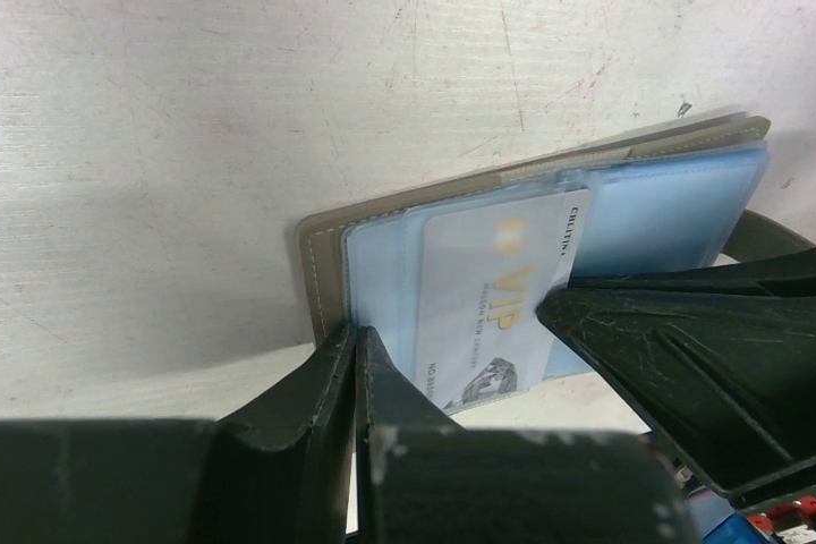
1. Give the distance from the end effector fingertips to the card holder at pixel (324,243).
Around 3.4 cm, I'd say.
